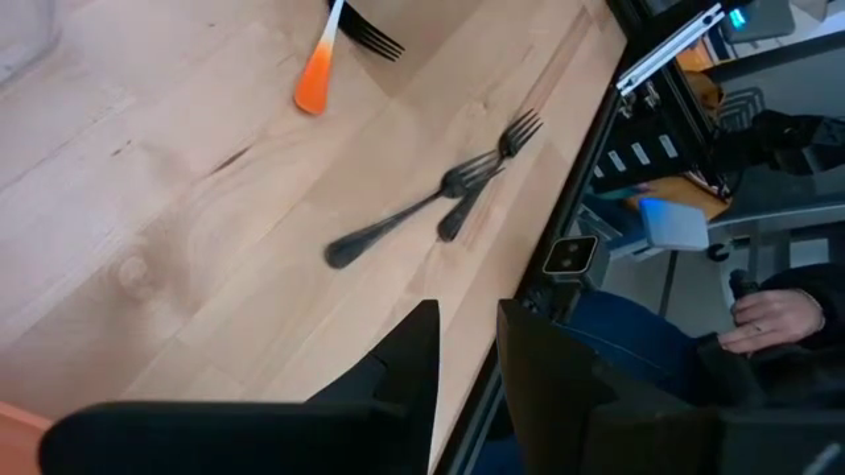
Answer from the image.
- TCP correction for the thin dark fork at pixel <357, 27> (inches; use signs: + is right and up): -2.4, 3.8
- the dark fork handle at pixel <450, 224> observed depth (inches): 13.4
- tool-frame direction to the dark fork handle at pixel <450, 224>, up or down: down
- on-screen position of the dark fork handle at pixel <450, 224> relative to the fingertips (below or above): above
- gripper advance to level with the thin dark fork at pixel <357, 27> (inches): 9.8
